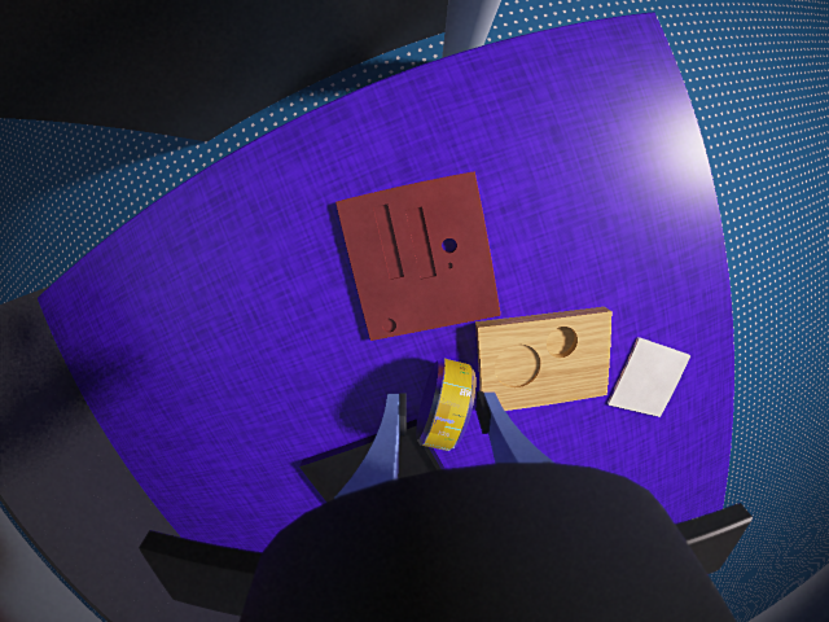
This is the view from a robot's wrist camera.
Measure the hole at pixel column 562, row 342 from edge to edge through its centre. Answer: 3.3 cm
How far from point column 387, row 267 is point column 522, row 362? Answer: 16.1 cm
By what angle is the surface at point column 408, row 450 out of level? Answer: 0°
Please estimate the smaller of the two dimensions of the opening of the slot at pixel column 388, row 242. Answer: 1.4 cm
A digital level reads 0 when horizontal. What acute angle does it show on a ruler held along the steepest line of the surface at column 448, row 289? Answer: 0°
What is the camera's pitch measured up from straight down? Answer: 17°
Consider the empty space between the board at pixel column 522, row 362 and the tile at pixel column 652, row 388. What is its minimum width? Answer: 1.8 cm
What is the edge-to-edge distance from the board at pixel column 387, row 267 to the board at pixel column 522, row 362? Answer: 0.4 cm
